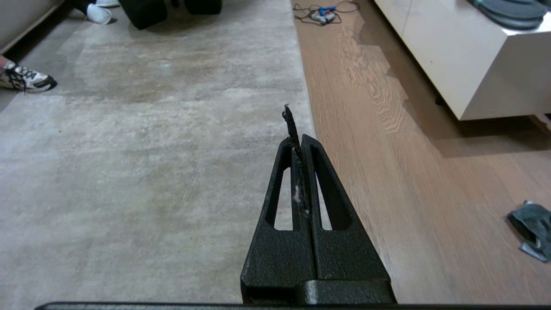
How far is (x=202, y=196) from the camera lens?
916 mm

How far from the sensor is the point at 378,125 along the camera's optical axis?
108.4 centimetres

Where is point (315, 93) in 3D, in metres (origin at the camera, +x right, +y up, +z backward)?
(0.178, 0.288, -1.238)

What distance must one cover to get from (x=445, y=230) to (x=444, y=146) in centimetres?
34.9

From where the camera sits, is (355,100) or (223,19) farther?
(223,19)

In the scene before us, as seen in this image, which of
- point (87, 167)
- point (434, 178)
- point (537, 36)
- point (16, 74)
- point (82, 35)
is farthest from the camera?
point (82, 35)

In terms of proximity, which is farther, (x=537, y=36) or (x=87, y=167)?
(x=87, y=167)

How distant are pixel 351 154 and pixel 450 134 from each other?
15.35 inches

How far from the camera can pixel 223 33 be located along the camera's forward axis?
5.358ft

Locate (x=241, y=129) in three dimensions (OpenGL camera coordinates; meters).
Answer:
(-0.133, 0.112, -1.106)

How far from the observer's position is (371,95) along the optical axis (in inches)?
47.32

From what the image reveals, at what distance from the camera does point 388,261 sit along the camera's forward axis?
0.75 metres

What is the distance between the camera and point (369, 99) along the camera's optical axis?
119.0 centimetres

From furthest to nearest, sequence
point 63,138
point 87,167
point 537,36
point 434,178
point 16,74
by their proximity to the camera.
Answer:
point 16,74
point 63,138
point 87,167
point 434,178
point 537,36

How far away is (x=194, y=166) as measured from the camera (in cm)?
100.0

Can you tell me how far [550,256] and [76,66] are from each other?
6.840 feet

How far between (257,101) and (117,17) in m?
1.39

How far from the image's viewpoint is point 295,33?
62.52 inches

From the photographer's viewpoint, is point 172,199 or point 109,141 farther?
point 109,141

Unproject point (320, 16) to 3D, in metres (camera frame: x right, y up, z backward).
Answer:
(0.274, 0.875, -1.714)

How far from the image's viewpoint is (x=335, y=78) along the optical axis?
4.267ft

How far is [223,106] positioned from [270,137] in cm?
28.1

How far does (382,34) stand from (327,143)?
0.91 m
